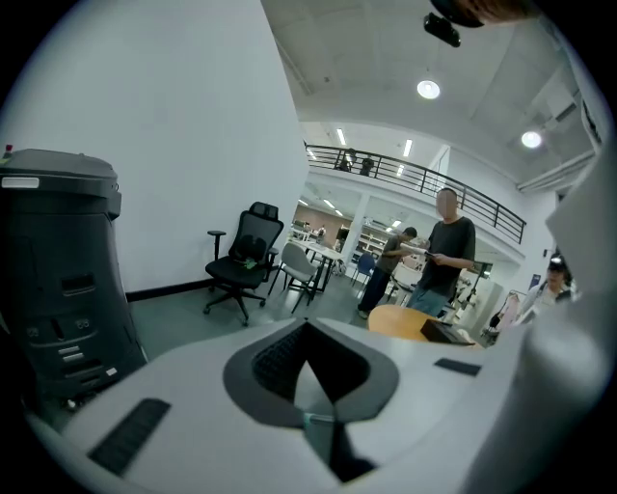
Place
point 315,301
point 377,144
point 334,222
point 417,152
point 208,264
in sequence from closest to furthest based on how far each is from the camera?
point 208,264
point 315,301
point 417,152
point 377,144
point 334,222

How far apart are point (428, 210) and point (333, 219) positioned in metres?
3.453

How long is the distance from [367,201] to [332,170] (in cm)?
123.4

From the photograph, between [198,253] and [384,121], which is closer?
[198,253]

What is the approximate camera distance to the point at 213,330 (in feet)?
3.166

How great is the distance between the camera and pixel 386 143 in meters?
3.557

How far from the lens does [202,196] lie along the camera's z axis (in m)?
1.069

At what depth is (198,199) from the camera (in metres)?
1.038

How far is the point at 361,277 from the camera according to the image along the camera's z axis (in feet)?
12.840

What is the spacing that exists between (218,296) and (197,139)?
148.8cm

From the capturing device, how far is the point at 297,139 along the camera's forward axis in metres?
1.754

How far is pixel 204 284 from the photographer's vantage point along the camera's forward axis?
1.405 meters

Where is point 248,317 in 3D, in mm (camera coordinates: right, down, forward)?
(-548, 641, 1190)

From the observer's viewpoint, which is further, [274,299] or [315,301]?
[315,301]

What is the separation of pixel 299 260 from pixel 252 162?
3.860 ft

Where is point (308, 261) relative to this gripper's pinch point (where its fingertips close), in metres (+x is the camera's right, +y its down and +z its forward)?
(-0.015, 0.102, 1.425)

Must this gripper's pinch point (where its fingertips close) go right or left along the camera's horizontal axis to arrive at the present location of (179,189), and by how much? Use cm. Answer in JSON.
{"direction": "left", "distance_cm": 101.1}

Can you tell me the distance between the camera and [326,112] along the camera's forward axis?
284.1cm

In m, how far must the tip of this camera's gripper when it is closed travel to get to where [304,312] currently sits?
1.785

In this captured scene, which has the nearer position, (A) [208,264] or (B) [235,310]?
(A) [208,264]

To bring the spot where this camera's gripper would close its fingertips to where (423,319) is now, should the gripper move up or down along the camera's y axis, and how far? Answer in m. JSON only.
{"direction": "down", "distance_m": 0.409}

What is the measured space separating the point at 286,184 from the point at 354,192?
237.9 cm

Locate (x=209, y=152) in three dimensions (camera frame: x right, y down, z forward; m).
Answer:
(-0.822, -0.786, 0.946)

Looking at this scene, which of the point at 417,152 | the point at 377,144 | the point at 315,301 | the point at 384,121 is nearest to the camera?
the point at 315,301

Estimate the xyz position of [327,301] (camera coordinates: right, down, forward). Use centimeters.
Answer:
(29.2, 85.4, 219.8)

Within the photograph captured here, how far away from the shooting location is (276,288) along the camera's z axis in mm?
2040

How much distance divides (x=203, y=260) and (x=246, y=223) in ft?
1.952
